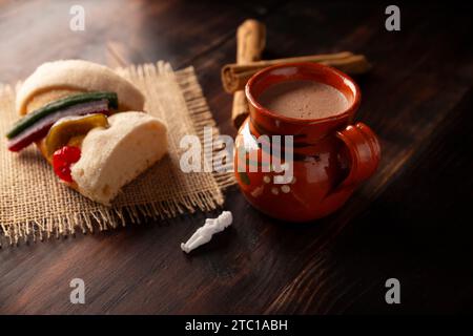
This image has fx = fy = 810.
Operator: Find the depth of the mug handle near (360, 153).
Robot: About 48.0 cm.
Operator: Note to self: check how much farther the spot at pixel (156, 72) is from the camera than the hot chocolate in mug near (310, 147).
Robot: The spot at pixel (156, 72) is farther by 18.1 cm.
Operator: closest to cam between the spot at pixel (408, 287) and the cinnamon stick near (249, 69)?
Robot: That's the spot at pixel (408, 287).
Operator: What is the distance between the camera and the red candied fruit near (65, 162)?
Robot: It's roughly 54.3 cm from the lens.
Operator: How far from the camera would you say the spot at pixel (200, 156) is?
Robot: Close to 58.6 cm.
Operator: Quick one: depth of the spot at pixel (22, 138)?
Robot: Roughly 56.9 cm.
